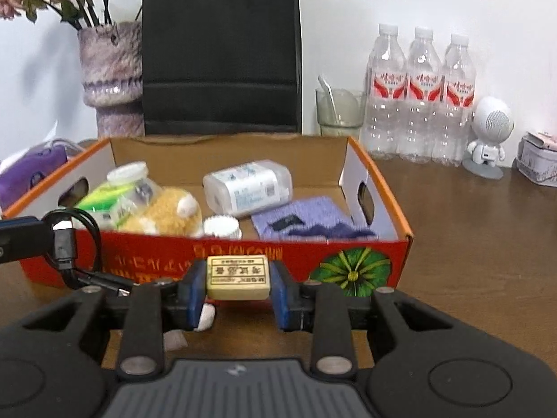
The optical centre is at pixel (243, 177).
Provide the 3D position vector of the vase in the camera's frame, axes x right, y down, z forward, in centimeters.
[-21.6, -23.3, 50.2]
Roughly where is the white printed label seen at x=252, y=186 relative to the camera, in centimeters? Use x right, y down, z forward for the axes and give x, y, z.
[1.5, -0.2, 34.3]
